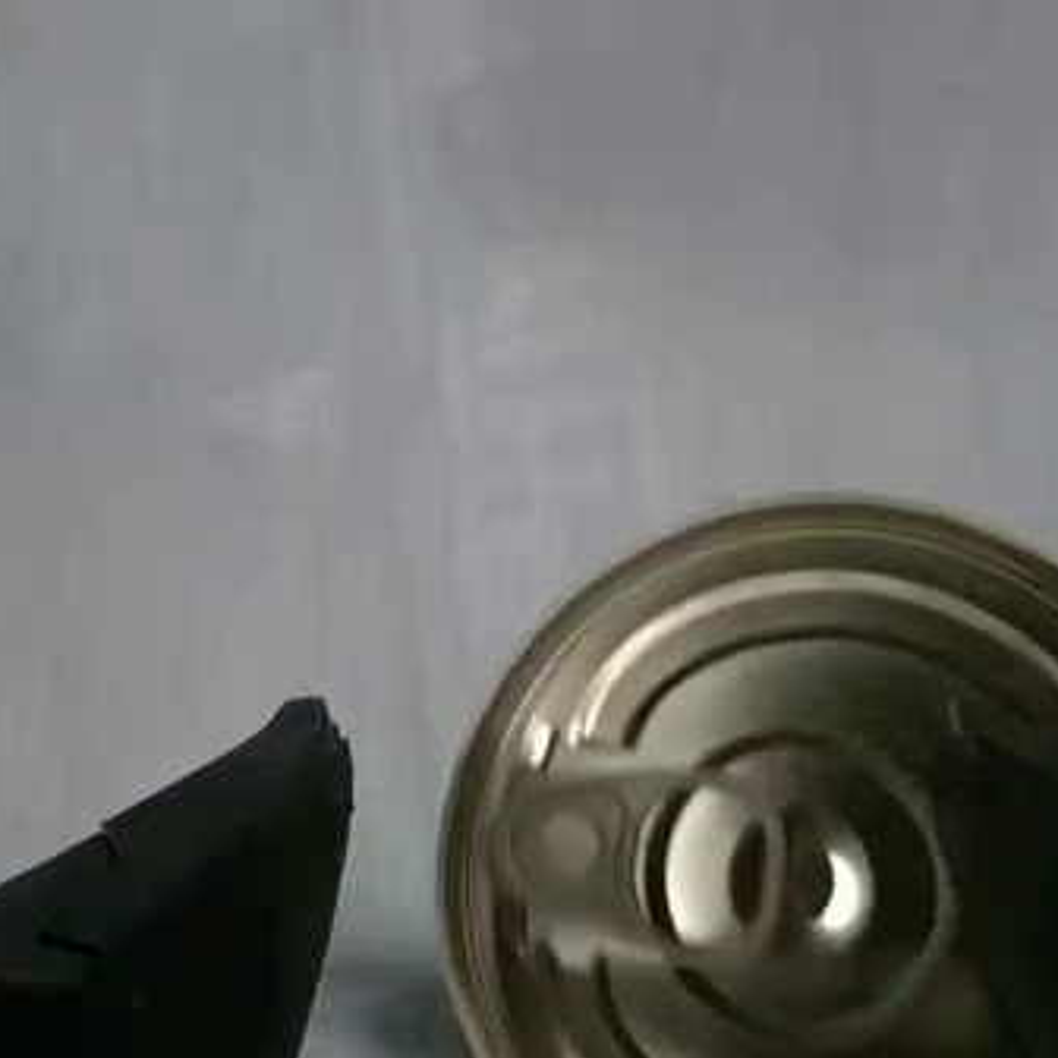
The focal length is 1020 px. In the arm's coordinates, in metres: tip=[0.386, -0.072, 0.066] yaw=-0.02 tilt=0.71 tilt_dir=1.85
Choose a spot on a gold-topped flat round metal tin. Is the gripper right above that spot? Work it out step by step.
Gold-topped flat round metal tin: pixel (851, 826)
Where the gripper would land: (649, 764)
Gap right in the picture ≈ 0.021 m
Gap up in the picture ≈ -0.008 m
Picture right, in the arm's axes = (cos(yaw), sin(yaw)) = (cos(-0.02), sin(-0.02)) = (1.000, -0.020)
Picture up, in the arm's axes = (-sin(yaw), cos(yaw)) = (0.020, 1.000)
Move = gap right × picture right + gap up × picture up = 0.021 × (1.000, -0.020) + (-0.008) × (0.020, 1.000) = (0.021, -0.008) m
Goal = tip + move = (0.386, -0.072) + (0.021, -0.008) = (0.407, -0.080) m
Length of the move = √(0.021² + (-0.008)²) = 0.022 m
Lined up (within 0.02 m)? 0.022 ≥ 0.02, so no
